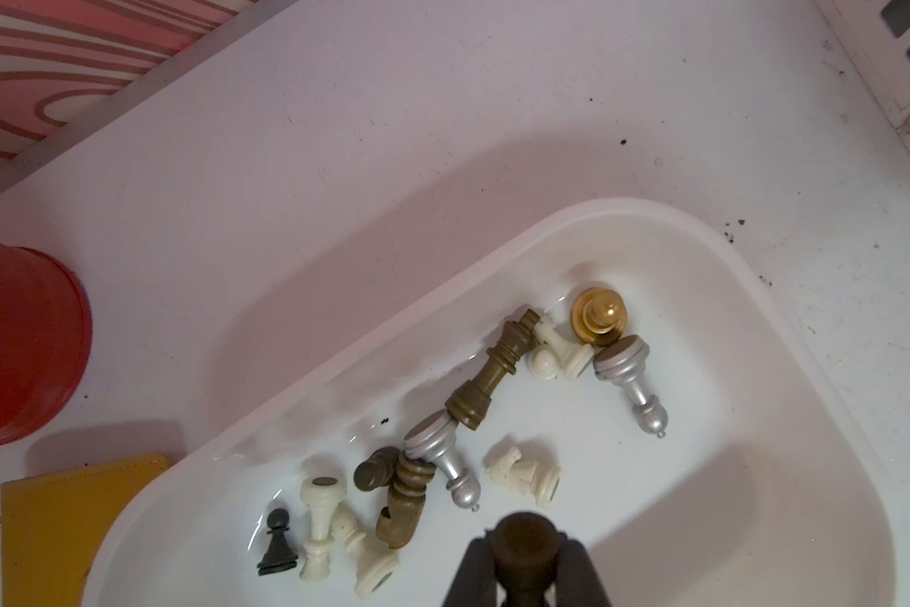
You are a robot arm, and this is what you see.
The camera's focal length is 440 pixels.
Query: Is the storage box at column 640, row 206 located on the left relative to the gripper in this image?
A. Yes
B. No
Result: B
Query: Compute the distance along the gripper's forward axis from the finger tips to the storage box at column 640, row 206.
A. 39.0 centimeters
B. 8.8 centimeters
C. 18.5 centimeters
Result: B
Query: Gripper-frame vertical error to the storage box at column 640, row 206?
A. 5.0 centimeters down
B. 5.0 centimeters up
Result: B
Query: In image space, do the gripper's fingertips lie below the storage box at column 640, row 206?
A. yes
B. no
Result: A
